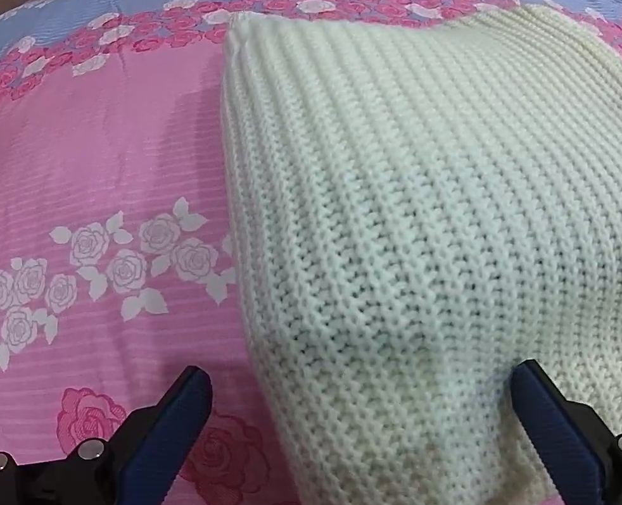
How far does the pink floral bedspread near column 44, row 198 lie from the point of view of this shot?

about 19.1 cm

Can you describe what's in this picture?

A gripper with two fingers is reaching toward a cream-white knitted item lying on a pink rose-patterned cloth.

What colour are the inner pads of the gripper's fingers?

Dark blue

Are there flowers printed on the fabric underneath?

Yes, there are roses.

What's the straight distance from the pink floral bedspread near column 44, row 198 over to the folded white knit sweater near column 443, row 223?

about 21.8 cm

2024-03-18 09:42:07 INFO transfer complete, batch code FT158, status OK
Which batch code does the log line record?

The log line records batch code FT158.

